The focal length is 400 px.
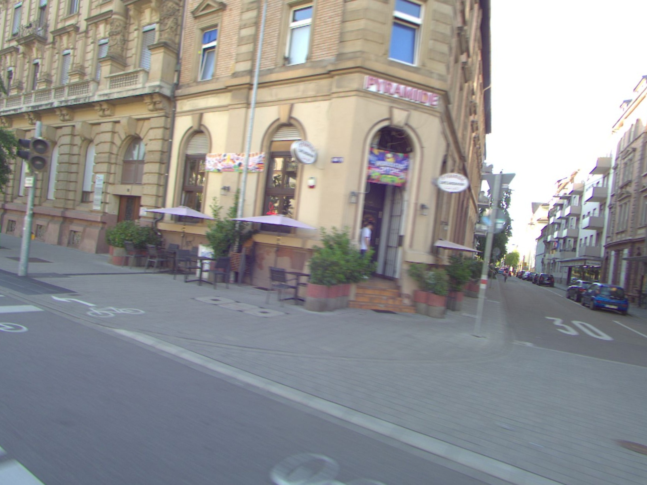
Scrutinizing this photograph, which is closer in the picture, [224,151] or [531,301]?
[224,151]

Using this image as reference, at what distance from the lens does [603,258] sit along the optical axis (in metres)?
36.5

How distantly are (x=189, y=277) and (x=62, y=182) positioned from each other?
1081 centimetres

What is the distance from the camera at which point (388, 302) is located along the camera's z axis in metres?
11.1

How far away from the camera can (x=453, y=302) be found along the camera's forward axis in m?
13.0

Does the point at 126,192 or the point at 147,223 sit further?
the point at 126,192

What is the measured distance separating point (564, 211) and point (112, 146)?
58872 mm

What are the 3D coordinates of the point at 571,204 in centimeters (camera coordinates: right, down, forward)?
(3516, -520, 5609)

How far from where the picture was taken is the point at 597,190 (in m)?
37.7

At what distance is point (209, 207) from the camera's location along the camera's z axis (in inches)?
549

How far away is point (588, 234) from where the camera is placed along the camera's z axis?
143 ft

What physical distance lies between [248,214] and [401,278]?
5232 millimetres

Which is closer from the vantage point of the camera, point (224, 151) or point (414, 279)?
point (414, 279)

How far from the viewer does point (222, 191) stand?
1331cm

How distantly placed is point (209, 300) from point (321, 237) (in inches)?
140

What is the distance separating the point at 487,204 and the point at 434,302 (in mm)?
29981

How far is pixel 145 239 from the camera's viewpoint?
45.6 ft

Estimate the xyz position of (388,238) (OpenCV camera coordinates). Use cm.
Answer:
(203, -12, 1245)

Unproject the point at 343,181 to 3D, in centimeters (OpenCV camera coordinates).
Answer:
(55, -159, 1093)

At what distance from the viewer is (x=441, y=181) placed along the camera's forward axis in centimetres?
1283

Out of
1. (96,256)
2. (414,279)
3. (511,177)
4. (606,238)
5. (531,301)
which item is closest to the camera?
(511,177)

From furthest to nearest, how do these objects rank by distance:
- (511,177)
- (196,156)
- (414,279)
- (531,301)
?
(531,301) > (196,156) > (414,279) > (511,177)

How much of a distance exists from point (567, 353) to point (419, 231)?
15.5 feet
